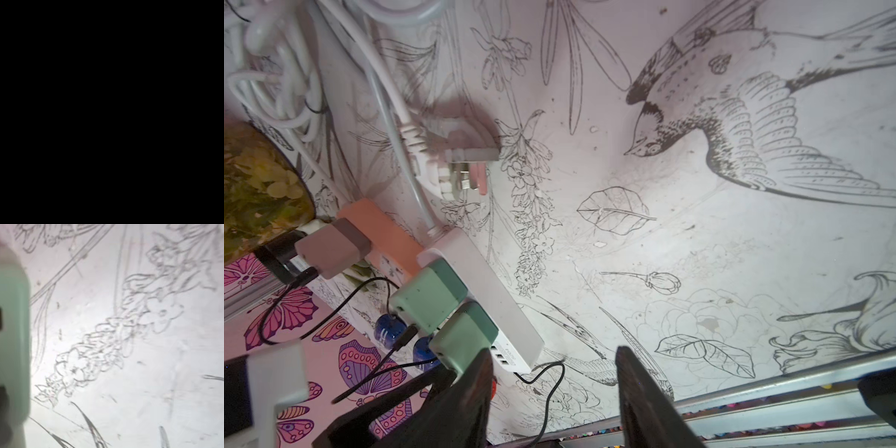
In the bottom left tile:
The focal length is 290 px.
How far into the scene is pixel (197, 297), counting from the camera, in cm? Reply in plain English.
The depth of pixel (197, 297) is 17.3 centimetres.
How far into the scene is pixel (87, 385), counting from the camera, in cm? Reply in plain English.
The depth of pixel (87, 385) is 16.5 centimetres.
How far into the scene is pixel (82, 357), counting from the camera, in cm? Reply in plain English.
The depth of pixel (82, 357) is 15.8 centimetres.
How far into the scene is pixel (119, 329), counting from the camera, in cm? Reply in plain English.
The depth of pixel (119, 329) is 16.2 centimetres.
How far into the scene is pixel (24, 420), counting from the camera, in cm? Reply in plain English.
The depth of pixel (24, 420) is 7.0 centimetres.
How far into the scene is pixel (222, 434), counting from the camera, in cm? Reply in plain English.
The depth of pixel (222, 434) is 21.7 centimetres.
